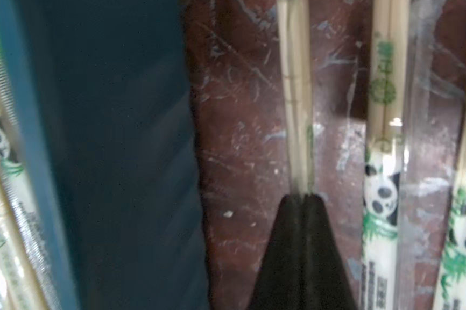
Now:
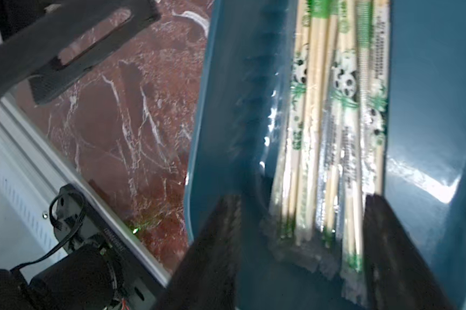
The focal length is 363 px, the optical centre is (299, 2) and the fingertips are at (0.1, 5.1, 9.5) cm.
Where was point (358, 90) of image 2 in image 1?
[13, 144]
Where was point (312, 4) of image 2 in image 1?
out of view
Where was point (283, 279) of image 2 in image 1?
out of view
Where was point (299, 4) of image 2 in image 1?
out of view
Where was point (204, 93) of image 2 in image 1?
out of view
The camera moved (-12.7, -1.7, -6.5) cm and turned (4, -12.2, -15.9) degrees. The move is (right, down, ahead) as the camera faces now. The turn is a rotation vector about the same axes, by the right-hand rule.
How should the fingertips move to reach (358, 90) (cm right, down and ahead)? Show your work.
Match in image 1: (13, 144)
Lens distortion: small
With the camera's turn undone = (13, 144) rotated by (-4, 12.2, 15.9) degrees = (90, 87)
Shift in x = 90 - 358 = -268 px
Pixels from centre = 90 - 299 = -209 px
Depth = (focal length * move right - pixels from centre * move ahead) / shift = (363 * (-12.7) - (-209) * (-6.5)) / (-268) = (-4610.1 - 1358.5) / (-268) = -5968.6 / (-268) = 22.3 cm
Right of the camera ~ 3.6 cm
Down from the camera ~ 5.1 cm
From the fingertips = (right, down, depth) - fingertips = (3.6, 5.1, 22.3) - (0.1, 5.1, 9.5) = (3.5, 0.0, 12.8) cm
Between the fingers? no
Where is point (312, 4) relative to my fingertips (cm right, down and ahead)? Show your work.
Match in image 1: out of view, so can't triangulate
Estimated depth ~ 24.2 cm
Right of the camera = (x - centre x) * depth / focal length = (312 - 299) * 24.2 / 363 = 0.9 cm
Down from the camera = (y - centre y) * depth / focal length = (4 - 2) * 24.2 / 363 = 0.1 cm
From the fingertips = (right, down, depth) - fingertips = (0.9, 0.1, 24.2) - (0.1, 5.1, 9.5) = (0.8, -5.0, 14.7) cm
Between the fingers? no
